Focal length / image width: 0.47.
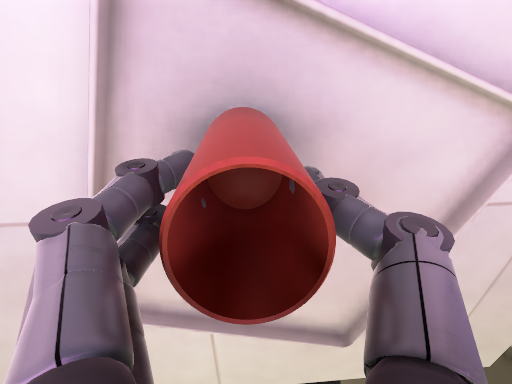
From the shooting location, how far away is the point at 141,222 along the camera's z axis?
0.344 feet

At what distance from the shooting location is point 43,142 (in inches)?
6.00

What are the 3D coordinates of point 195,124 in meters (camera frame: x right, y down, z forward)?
(-0.036, -0.041, 0.150)

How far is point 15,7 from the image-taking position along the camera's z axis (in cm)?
11.9

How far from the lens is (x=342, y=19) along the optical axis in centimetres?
11.3

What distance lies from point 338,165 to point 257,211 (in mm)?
66

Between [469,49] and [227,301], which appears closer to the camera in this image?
[227,301]

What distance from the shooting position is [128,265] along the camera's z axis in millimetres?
88

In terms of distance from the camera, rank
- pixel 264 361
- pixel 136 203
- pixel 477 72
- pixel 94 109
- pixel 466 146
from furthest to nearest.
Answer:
1. pixel 264 361
2. pixel 466 146
3. pixel 477 72
4. pixel 94 109
5. pixel 136 203

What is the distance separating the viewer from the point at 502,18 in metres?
0.14

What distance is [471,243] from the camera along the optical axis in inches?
8.99

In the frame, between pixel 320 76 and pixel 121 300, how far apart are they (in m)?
0.14

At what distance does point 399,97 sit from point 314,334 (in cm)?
24.0

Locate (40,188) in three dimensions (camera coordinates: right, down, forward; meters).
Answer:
(-0.146, -0.002, 0.168)

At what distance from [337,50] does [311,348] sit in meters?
0.32

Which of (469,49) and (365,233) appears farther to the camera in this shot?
(469,49)

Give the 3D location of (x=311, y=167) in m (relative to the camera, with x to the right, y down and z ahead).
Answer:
(0.028, -0.012, 0.124)

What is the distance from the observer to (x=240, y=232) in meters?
0.14

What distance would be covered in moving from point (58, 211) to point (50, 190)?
0.428 ft

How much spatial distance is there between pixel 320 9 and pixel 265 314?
0.435ft

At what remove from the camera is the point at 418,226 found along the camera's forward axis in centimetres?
8.1

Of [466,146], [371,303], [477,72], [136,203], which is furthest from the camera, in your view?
[466,146]

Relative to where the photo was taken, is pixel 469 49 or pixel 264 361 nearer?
pixel 469 49
